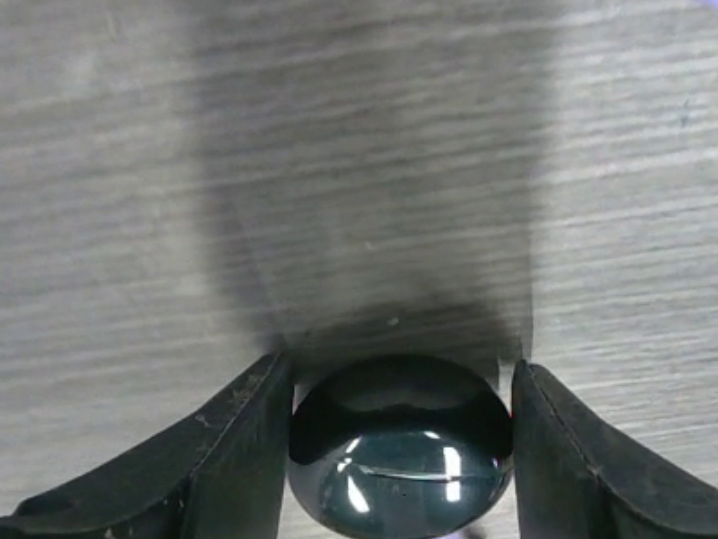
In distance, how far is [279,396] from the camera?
0.13 metres

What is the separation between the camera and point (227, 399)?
11.6 centimetres

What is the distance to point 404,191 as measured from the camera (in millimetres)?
124

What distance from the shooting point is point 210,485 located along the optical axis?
8.3 cm

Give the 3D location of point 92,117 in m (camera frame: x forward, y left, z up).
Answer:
(0.116, 0.042, 0.024)

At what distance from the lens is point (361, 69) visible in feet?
0.36

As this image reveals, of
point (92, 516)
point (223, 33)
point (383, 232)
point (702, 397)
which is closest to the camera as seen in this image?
point (92, 516)

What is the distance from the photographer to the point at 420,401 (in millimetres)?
131

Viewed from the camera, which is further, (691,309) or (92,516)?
(691,309)

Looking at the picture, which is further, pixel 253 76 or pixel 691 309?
pixel 691 309

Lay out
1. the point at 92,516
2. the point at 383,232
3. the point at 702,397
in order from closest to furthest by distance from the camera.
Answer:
the point at 92,516 < the point at 383,232 < the point at 702,397

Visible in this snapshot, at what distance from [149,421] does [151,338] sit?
0.03 meters

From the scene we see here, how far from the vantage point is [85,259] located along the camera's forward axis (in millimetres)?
132

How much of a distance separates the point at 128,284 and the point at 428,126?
64 mm

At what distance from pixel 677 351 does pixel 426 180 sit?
0.07 m

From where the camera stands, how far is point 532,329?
0.14m

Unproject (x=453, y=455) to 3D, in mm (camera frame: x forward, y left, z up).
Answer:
(133, -18, -36)

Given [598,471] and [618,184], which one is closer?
[598,471]

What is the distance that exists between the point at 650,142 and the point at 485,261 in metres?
0.04

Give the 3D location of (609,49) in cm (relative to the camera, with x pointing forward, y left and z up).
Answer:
(10.9, -4.0, 3.5)

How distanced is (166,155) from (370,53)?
38mm

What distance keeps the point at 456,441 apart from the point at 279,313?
4.3 centimetres

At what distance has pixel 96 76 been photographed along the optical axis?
11.2cm
